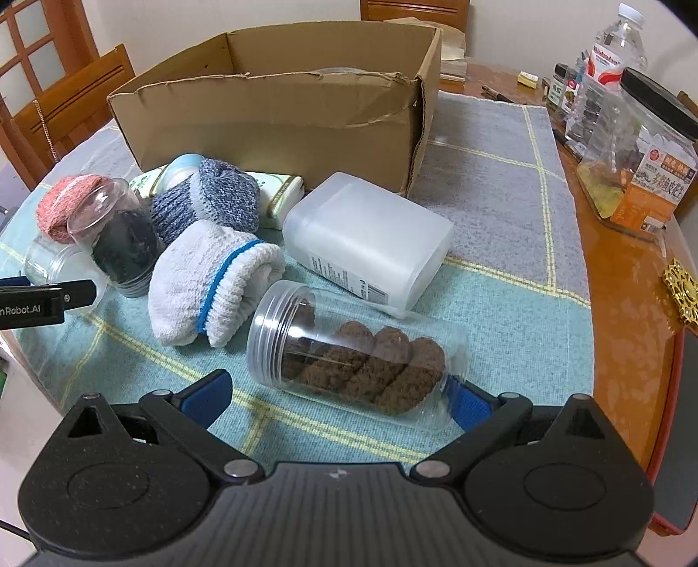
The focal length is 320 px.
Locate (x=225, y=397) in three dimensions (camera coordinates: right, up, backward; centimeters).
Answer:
(-4.5, -3.9, -12.1)

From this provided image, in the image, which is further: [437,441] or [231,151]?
[231,151]

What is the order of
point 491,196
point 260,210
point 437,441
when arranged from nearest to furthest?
point 437,441 → point 260,210 → point 491,196

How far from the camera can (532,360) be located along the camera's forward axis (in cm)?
16.5

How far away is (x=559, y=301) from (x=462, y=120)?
25.0 cm

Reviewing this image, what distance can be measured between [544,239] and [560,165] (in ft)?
0.452

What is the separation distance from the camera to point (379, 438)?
151 millimetres

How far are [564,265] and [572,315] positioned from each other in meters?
0.044

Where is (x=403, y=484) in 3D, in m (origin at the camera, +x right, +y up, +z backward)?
(0.012, -0.034, -0.052)

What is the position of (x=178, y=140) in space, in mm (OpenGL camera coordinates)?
(-141, 140, -237)

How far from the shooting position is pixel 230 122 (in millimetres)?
207

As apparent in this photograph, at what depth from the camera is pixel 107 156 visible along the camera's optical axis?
34.6 centimetres

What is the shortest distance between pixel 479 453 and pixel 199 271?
0.506ft

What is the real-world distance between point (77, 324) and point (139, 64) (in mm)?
2009

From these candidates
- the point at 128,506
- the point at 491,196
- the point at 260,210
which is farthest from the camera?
the point at 491,196

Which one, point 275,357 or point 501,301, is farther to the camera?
point 501,301

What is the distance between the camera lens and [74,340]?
0.628 ft

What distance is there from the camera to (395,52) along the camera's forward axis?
0.293m

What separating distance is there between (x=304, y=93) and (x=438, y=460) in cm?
20.1

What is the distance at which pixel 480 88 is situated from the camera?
1.290ft

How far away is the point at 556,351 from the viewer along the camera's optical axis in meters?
0.166

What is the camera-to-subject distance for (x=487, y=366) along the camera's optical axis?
0.167m

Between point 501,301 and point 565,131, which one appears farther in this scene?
point 565,131
